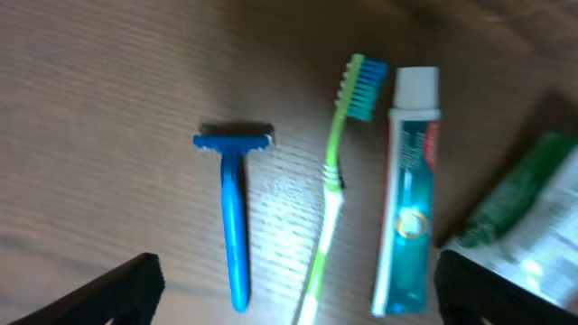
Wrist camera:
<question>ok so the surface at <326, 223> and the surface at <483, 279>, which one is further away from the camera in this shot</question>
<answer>the surface at <326, 223></answer>
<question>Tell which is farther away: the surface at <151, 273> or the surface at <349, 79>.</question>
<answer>the surface at <349, 79></answer>
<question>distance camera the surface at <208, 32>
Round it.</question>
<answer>6 in</answer>
